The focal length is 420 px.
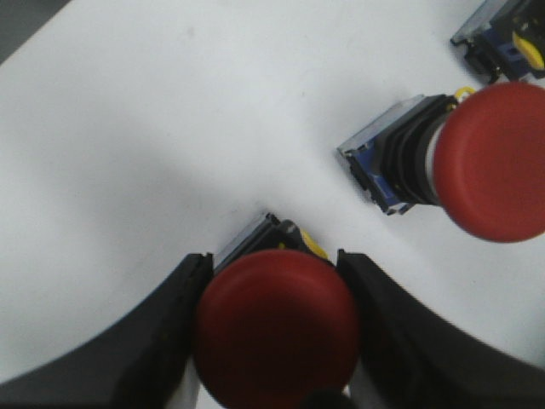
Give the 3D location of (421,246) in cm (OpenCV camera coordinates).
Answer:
(6.4, 2.6, 18.0)

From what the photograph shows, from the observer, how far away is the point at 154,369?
2.83 inches

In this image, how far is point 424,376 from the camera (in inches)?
2.72

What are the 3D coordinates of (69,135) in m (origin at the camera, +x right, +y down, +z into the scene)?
(-0.074, -0.018, 0.153)

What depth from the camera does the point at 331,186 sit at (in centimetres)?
17.1

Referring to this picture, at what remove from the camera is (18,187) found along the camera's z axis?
151mm

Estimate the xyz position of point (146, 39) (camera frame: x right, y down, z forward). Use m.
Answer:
(-0.047, -0.054, 0.155)

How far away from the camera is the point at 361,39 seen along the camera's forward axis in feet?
0.554

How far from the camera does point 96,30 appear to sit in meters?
0.152

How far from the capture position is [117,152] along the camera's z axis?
15.6 centimetres

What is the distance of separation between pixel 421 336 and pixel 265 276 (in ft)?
0.114

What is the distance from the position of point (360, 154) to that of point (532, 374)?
0.094 m

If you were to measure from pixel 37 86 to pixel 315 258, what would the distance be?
0.389 feet

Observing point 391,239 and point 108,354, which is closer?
point 108,354

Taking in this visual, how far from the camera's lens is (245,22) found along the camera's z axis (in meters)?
0.161

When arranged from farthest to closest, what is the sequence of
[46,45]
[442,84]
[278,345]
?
[442,84], [46,45], [278,345]

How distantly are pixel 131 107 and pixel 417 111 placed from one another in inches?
4.02

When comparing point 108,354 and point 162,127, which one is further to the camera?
point 162,127

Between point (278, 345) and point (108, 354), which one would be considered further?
point (278, 345)

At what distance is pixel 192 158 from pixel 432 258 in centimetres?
11.0

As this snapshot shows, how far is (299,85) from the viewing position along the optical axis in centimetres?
16.6

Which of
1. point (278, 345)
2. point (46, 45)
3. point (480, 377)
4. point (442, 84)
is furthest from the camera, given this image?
point (442, 84)

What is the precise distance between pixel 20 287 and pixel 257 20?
5.21 inches
